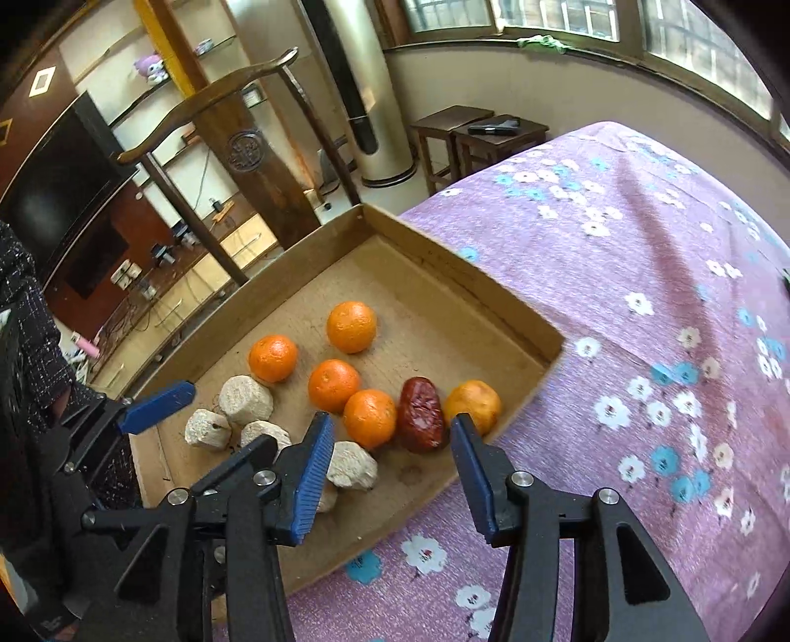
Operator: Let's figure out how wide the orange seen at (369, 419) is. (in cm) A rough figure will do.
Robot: roughly 3 cm
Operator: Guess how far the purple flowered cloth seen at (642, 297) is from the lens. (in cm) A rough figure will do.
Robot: roughly 19 cm
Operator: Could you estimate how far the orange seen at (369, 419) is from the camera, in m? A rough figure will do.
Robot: roughly 0.16 m
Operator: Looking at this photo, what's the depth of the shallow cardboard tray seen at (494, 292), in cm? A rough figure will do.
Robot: roughly 18 cm
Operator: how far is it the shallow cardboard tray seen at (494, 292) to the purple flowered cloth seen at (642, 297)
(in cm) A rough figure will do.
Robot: roughly 15 cm
